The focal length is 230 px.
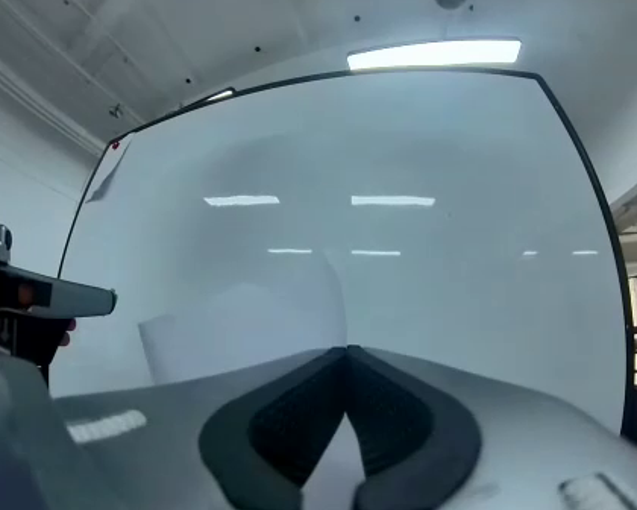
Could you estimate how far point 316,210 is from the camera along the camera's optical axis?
11.42 inches

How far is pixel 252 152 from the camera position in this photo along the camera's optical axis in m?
0.351

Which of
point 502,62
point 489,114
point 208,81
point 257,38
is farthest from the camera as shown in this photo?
point 208,81

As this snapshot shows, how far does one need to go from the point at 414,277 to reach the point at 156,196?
0.463 m

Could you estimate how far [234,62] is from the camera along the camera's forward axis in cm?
197.1

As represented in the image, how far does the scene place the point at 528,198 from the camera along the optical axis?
0.216 meters

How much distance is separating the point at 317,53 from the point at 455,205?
2.477 metres

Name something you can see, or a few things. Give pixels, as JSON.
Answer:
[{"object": "sheet", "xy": [328, 501]}]

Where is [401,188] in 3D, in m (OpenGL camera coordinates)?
(0.103, 0.082, -0.267)

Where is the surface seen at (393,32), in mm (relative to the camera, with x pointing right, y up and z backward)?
(633, 2024, -1463)

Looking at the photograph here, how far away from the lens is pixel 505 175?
232mm

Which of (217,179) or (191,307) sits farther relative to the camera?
(217,179)

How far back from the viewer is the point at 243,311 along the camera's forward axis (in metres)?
0.280

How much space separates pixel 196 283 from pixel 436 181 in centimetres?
35.1

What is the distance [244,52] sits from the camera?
1848 millimetres

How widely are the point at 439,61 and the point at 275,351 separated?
5.849ft

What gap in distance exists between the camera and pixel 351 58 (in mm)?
1173

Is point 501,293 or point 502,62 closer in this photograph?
point 501,293
